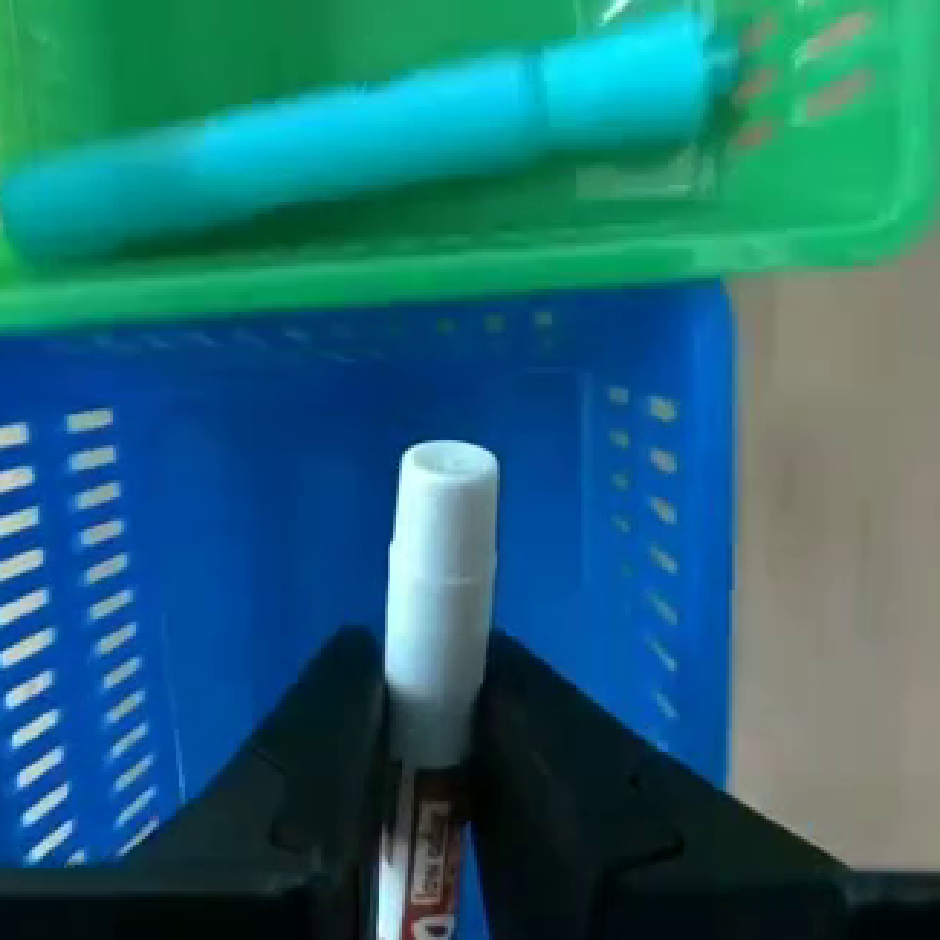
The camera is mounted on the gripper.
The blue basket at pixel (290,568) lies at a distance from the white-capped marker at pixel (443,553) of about 104 mm.
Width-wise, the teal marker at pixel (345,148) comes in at 16 mm.
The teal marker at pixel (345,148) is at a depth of 148 mm.
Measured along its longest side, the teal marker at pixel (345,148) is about 120 mm.
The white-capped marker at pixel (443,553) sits 82 mm from the camera.
